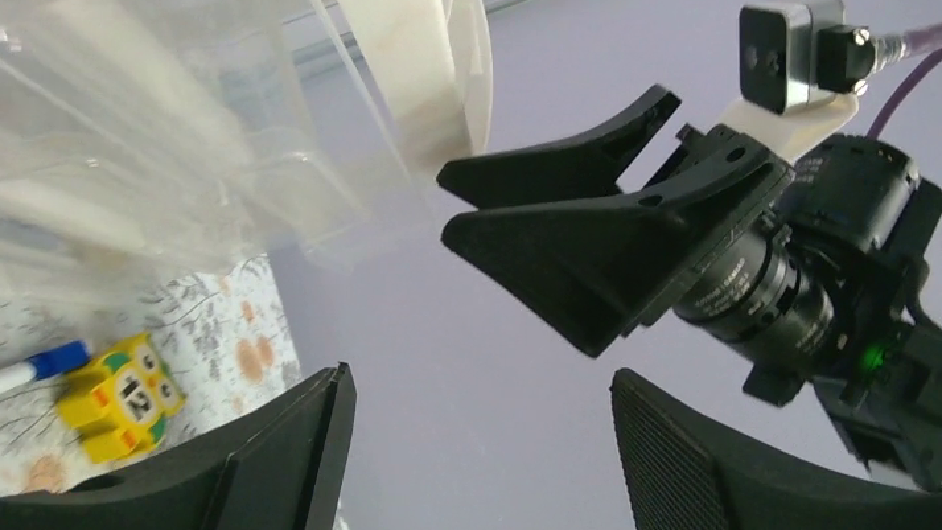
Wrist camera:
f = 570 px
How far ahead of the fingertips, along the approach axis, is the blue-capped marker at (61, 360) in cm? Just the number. 6.5
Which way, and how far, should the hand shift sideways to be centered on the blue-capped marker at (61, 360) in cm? 19.6 left
